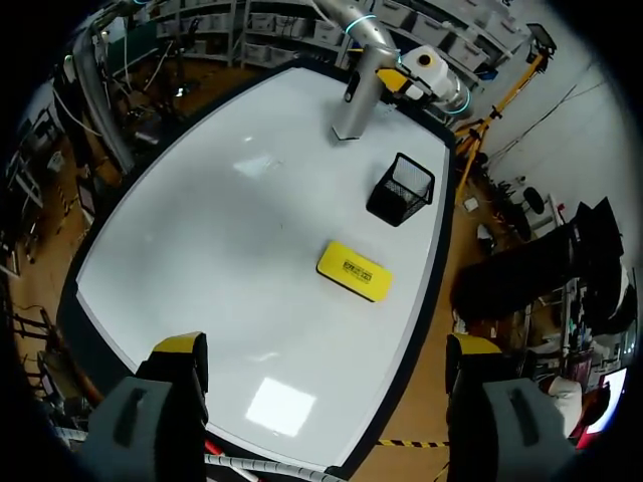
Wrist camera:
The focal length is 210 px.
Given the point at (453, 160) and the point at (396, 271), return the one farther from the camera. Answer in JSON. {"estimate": "point at (453, 160)"}
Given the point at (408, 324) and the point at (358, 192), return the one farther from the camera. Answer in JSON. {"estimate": "point at (358, 192)"}
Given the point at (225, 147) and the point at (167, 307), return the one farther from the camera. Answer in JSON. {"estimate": "point at (225, 147)"}
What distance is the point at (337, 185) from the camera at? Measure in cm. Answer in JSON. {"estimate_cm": 38}
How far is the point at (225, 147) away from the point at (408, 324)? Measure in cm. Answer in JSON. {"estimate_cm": 47}
